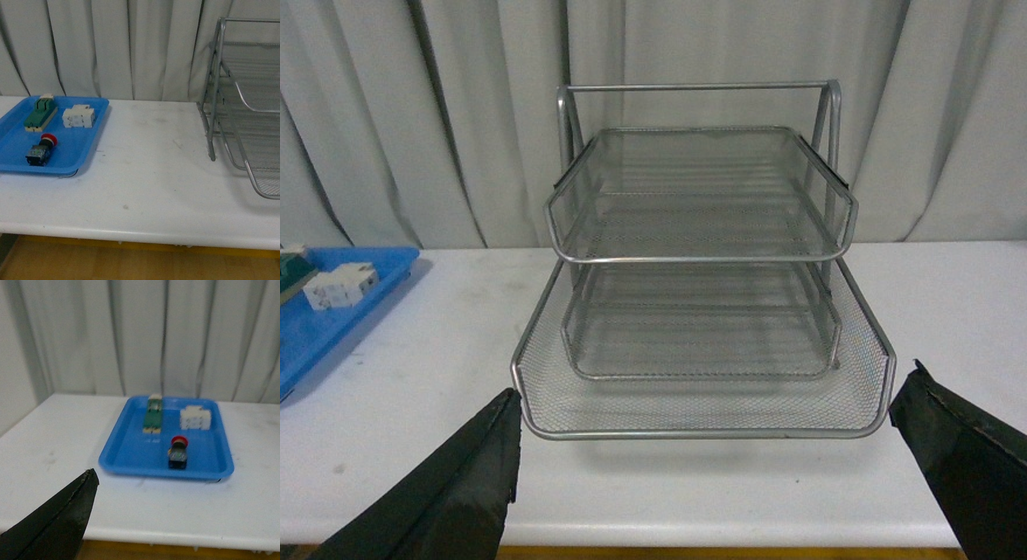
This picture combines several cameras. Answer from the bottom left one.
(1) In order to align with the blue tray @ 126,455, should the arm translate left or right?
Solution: Going by the photo, left.
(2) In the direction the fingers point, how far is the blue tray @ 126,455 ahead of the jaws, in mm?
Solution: 334 millimeters ahead.
